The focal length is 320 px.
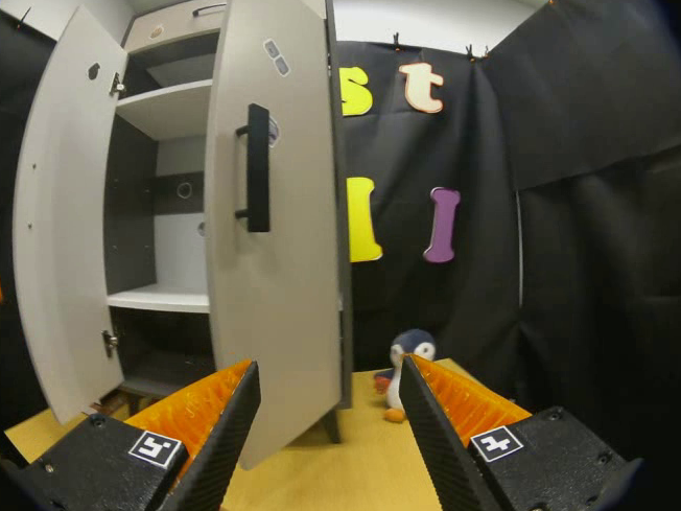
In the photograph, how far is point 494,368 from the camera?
3.551 feet

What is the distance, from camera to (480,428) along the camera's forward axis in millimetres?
82

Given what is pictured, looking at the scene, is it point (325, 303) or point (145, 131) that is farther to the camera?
point (145, 131)

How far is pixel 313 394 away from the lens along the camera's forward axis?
40.8cm

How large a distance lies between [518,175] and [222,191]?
1096 mm

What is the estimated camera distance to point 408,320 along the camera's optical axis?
40.94 inches

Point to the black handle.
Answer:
(256, 166)

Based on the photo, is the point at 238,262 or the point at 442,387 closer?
the point at 442,387

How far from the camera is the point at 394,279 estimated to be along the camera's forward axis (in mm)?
1016

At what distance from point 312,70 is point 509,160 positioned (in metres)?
0.91

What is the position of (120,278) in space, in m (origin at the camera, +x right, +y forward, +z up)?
(-0.467, 0.550, -0.057)

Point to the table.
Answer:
[329,501]

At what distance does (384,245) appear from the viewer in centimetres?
100.0

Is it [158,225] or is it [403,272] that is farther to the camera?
[403,272]

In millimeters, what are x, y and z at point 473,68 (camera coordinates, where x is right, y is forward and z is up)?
(574, 978, 874)

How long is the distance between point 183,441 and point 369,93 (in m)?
1.13

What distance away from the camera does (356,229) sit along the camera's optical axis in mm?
980

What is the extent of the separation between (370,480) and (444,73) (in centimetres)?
139.6

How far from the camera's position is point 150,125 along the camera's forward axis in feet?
1.89
